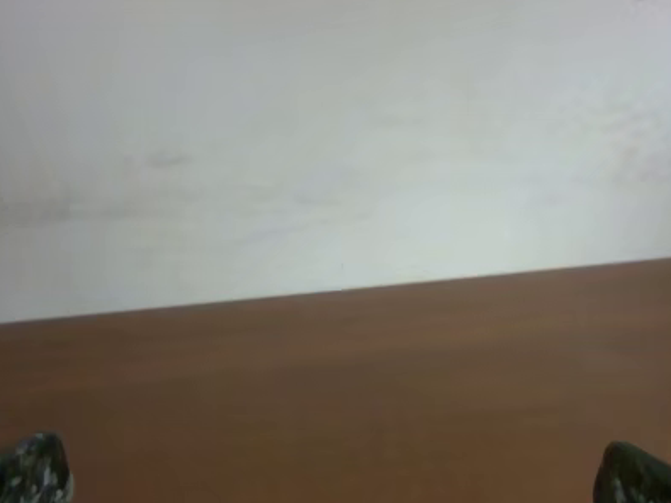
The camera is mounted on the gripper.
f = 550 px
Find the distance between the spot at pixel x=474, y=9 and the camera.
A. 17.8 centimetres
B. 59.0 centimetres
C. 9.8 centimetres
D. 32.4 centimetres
B
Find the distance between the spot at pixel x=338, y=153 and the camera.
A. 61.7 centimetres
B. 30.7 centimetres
A
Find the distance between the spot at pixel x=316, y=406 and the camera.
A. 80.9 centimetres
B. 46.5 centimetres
B
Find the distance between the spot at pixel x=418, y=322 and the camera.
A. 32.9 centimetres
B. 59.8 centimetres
B
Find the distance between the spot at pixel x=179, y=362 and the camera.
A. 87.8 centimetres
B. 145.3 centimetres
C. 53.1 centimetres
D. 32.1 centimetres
C
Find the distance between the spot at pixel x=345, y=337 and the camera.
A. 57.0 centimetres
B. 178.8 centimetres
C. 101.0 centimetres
A
